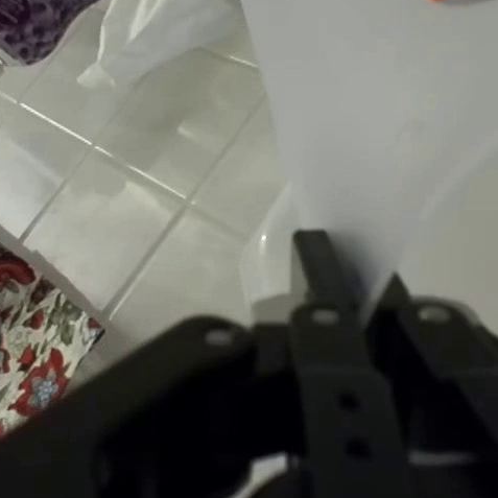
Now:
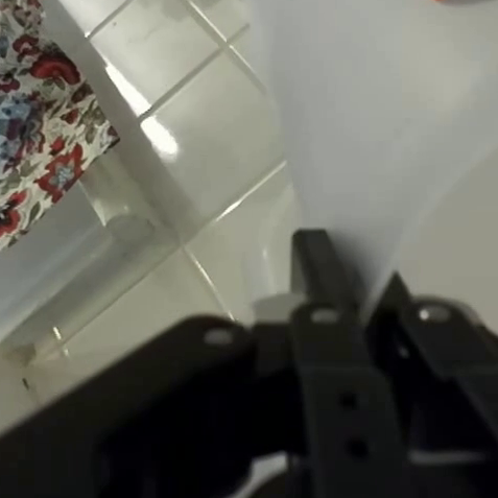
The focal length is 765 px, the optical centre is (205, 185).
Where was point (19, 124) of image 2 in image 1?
out of view
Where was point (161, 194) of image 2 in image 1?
hidden
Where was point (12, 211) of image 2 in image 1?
out of view
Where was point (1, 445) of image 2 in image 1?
on the gripper
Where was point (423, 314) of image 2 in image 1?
on the gripper
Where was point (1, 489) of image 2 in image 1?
on the gripper
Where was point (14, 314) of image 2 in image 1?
out of view
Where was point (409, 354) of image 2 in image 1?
on the gripper
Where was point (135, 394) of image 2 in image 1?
on the gripper
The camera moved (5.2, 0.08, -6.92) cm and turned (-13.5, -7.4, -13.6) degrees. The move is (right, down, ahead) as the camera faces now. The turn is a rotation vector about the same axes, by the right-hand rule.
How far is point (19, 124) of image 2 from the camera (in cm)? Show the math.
Same point in image 1: out of view, so can't triangulate
Depth ~ 60.5 cm
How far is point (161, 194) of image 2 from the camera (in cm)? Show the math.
Same point in image 1: hidden, so can't triangulate
Depth ~ 58.1 cm
